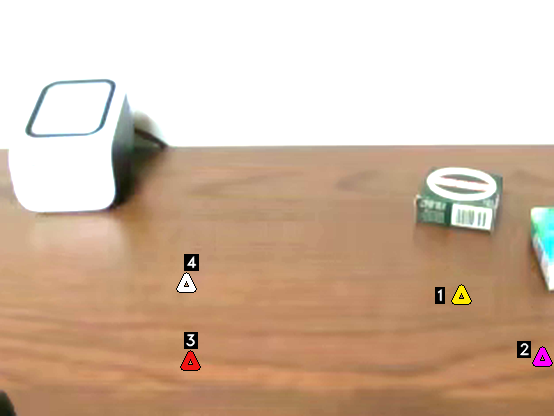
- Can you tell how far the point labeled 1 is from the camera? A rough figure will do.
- 38 cm
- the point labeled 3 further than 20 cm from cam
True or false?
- True
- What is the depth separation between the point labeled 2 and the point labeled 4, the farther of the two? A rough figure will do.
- 9 cm
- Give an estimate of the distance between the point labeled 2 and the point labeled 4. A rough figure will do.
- 24 cm
